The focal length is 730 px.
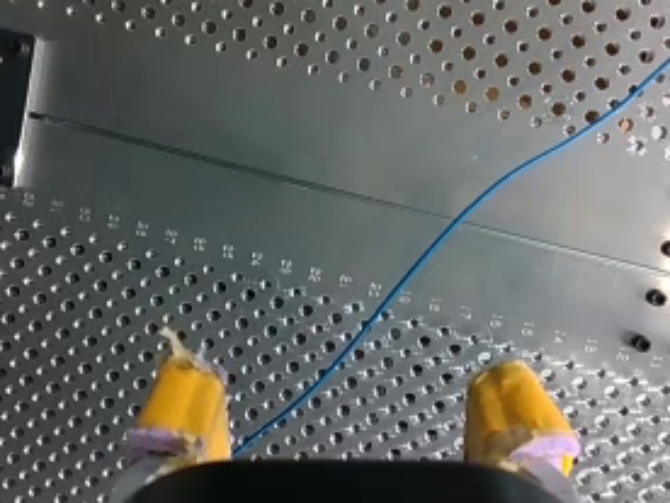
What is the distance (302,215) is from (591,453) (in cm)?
24.0

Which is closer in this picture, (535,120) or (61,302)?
(535,120)

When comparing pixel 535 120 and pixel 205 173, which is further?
pixel 205 173

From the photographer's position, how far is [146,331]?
494mm

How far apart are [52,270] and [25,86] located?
121 millimetres

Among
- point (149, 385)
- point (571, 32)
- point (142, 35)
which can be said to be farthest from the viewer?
point (149, 385)

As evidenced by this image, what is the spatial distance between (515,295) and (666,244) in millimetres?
94

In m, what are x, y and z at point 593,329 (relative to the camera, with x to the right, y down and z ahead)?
(0.161, 0.048, 0.454)

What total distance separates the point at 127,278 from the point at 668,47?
36.5cm

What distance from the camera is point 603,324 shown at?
1.485 ft

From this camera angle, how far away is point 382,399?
0.478m

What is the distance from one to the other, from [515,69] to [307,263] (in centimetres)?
17.5

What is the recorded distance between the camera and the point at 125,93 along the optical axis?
0.474m

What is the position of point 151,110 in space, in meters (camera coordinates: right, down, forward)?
(-0.118, -0.090, 0.473)

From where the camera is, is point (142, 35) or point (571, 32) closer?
point (571, 32)

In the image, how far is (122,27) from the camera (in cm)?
46.8

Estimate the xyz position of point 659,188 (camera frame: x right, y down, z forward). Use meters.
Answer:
(0.193, -0.038, 0.438)

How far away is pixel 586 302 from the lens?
1.484ft

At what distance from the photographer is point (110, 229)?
1.600ft

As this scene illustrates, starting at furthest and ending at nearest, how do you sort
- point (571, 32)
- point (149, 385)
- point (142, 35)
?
1. point (149, 385)
2. point (142, 35)
3. point (571, 32)

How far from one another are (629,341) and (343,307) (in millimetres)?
180

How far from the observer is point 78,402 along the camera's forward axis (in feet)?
1.666

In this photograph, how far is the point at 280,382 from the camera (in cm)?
48.6
